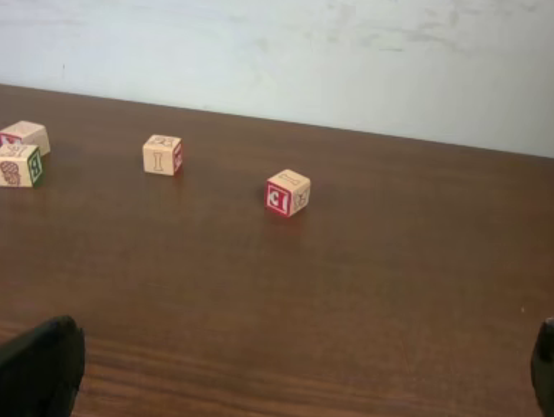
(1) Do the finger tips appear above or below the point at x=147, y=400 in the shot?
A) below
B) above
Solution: B)
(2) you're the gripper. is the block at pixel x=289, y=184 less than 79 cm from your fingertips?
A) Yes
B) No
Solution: A)
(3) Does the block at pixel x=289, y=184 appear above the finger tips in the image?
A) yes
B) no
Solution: A)
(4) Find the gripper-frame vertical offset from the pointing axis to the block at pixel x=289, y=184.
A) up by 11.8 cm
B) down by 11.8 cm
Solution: B)
